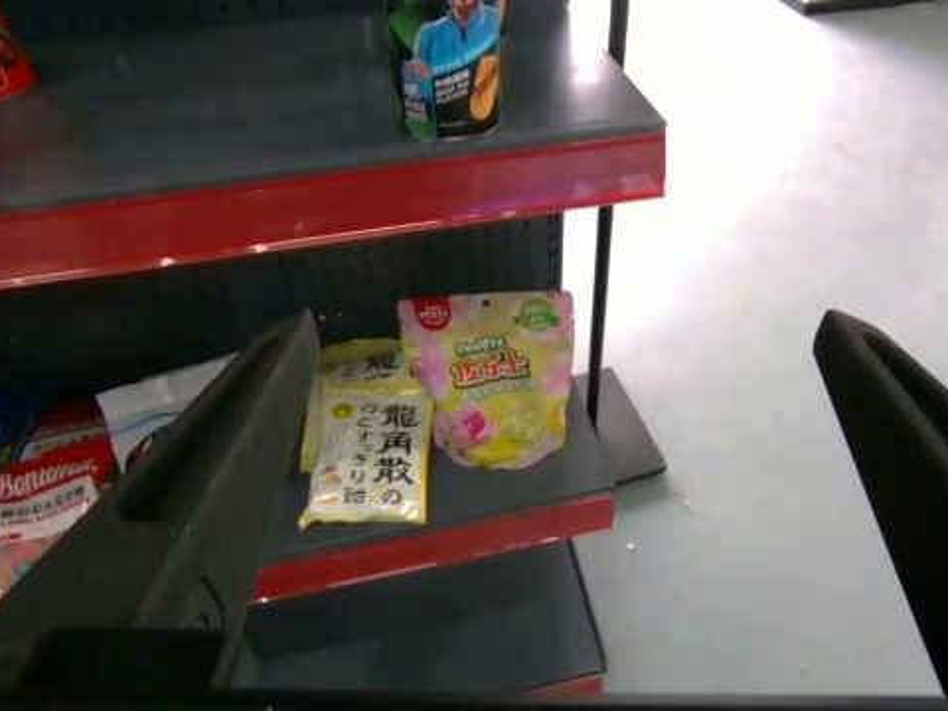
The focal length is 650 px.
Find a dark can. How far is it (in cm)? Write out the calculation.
Pixel: (443, 30)
Edge pixels: (394, 70), (498, 70)
Size in pixels = 498 − 394 = 104 px
True size ≈ 6.1 cm
Depth = focal length × true size ÷ size in pixels = 650 × 6.1 ÷ 104 = 38.1 cm
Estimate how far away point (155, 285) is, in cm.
75.8
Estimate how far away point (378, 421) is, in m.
0.75
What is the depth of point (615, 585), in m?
1.26
